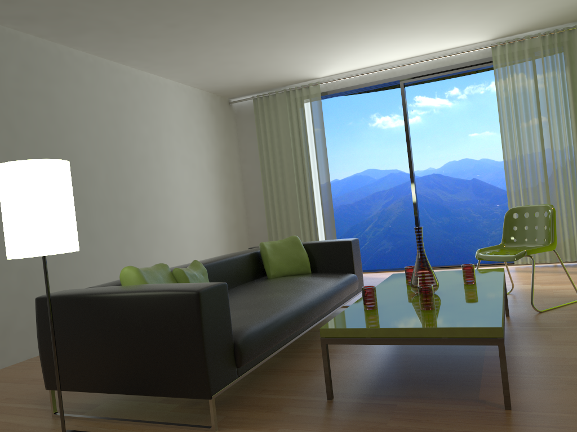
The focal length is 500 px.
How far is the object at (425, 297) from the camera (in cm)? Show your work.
Edges: (425, 284), (427, 310)
Real size ≈ 13.5 cm
Size in the image = √((427 - 425)² + (310 - 284)²) = 26 px
Distance = focal length · real size / size in the image = 500 · 13.5 / 26 = 259.6 cm
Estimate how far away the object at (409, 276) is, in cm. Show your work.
Edges: (409, 265), (409, 284)
Real size ≈ 12.7 cm
Size in the image = 284 - 265 = 19 px
Distance = focal length · real size / size in the image = 500 · 12.7 / 19 = 334.2 cm
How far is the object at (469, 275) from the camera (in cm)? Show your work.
Edges: (467, 263), (469, 284)
Real size ≈ 13.1 cm
Size in the image = √((469 - 467)² + (284 - 263)²) = 21 px
Distance = focal length · real size / size in the image = 500 · 13.1 / 21 = 311.9 cm
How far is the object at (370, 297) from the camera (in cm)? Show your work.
Edges: (368, 285), (370, 309)
Real size ≈ 13.2 cm
Size in the image = √((370 - 368)² + (309 - 285)²) = 24 px
Distance = focal length · real size / size in the image = 500 · 13.2 / 24 = 275.0 cm
